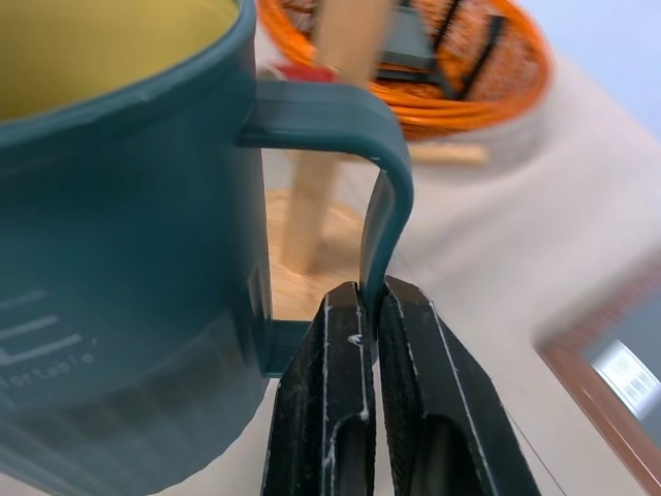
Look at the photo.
[request] Is point <638, 432> nearer the camera than point <85, 399>, or is it the reverse?
[reply] point <85, 399>
[request] What is the depth value of point <386, 212>?
[reply] 0.077 meters
[request] Could you estimate how far point <548, 384> is from the camera?
[reply] 0.252 meters
[request] How far into the scene is point <400, 341>, counting from the camera?
[reply] 0.071 meters
[request] quick check: point <144, 465> or point <323, 184> closer to cam?
[reply] point <144, 465>
[request] How much is the distance from point <85, 399> to point <144, 465>?
[reply] 0.038 meters
